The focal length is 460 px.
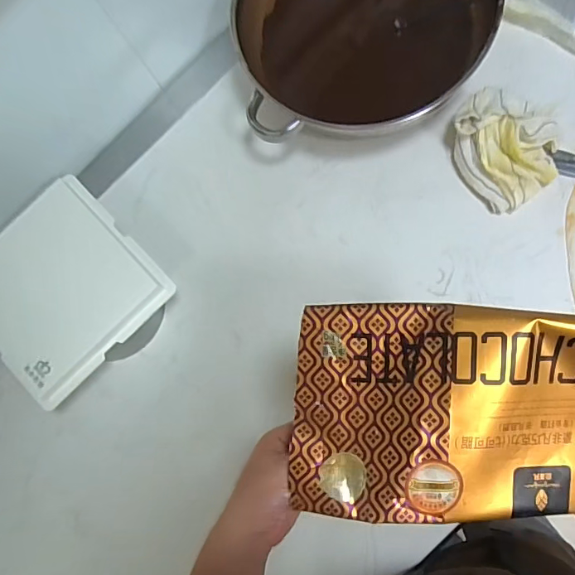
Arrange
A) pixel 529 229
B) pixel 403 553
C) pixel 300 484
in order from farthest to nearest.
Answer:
pixel 529 229, pixel 403 553, pixel 300 484

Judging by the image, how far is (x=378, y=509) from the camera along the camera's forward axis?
33.2 cm

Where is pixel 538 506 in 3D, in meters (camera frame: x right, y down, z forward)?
(0.206, 0.178, 0.325)

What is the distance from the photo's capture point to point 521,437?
32.9 cm

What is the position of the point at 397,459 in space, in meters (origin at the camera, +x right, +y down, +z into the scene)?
(0.087, 0.136, 0.338)

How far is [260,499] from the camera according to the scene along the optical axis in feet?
1.216

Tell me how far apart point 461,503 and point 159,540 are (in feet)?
1.666

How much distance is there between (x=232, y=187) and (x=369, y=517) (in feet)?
1.820

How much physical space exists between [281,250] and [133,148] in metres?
0.359

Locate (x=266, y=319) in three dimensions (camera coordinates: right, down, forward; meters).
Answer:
(-0.026, 0.050, 0.682)

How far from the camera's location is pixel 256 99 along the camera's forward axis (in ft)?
2.273

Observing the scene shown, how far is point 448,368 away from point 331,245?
0.375m

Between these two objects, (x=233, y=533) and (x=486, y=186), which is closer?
(x=233, y=533)

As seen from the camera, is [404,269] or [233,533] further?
[404,269]

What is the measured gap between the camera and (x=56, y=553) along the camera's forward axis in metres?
0.674

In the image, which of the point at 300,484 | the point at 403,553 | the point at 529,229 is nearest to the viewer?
the point at 300,484

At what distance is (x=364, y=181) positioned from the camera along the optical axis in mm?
705

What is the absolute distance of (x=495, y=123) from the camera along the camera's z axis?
62.3 cm

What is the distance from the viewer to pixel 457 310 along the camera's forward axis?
0.357m

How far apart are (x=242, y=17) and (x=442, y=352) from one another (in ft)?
1.956

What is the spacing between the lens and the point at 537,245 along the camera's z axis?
1.998ft

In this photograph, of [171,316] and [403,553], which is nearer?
[403,553]

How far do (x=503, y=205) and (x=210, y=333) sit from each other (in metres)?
0.452
